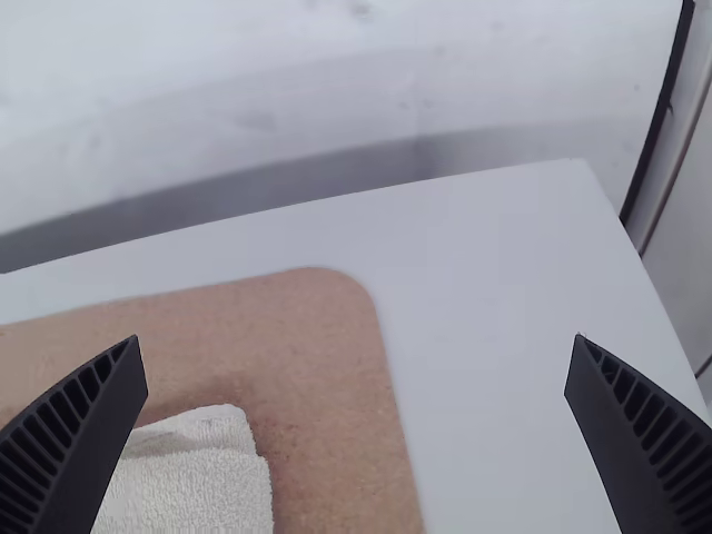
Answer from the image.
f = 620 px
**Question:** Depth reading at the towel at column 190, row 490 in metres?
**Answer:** about 0.264 m

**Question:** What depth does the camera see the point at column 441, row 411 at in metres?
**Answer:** about 0.326 m

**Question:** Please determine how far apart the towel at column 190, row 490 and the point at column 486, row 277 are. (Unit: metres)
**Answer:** about 0.217 m

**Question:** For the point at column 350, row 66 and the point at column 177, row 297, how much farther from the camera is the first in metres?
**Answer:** about 0.265 m

